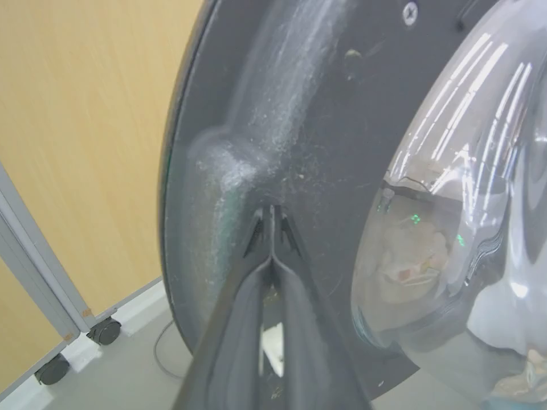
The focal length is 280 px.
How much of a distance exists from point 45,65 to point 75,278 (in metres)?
0.44

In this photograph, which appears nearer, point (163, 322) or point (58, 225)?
point (58, 225)

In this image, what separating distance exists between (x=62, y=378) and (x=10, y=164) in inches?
20.22

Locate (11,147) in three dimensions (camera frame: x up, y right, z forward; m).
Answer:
(0.101, -0.460, 0.473)

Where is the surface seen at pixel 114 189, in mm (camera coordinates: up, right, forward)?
(33, -353, 613)

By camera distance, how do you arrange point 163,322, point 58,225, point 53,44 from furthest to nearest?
point 163,322
point 58,225
point 53,44

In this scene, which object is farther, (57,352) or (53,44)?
(57,352)

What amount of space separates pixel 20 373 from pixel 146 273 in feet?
1.08

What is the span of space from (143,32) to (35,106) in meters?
0.24

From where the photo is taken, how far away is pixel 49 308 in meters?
0.61

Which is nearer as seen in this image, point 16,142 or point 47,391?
point 16,142

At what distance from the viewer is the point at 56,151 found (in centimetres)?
51.8

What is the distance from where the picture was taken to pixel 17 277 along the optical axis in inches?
21.59

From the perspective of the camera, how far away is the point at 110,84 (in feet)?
1.76

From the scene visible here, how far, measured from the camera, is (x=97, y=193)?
1.951 ft

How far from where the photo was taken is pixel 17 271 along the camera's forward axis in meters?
0.55

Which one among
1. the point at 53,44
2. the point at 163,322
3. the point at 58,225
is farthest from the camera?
the point at 163,322

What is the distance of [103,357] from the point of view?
2.237 ft

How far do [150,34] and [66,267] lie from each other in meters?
0.53

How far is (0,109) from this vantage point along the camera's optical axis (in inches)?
17.48

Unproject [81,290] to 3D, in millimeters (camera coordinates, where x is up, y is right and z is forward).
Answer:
(-201, -448, 648)

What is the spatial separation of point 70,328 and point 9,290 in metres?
0.17

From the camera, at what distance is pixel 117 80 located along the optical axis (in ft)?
1.78
